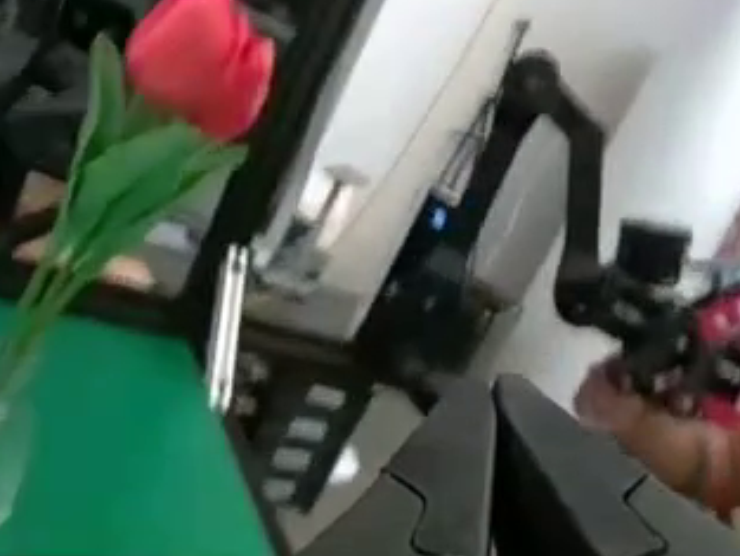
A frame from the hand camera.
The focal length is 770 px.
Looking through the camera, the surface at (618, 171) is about 310.2 cm away.
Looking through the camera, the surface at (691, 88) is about 294.8 cm away.
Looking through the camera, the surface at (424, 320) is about 88.0 cm away.
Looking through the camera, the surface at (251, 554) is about 53.4 cm away.
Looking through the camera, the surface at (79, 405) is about 59.7 cm away.
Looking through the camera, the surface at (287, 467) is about 88.2 cm away.
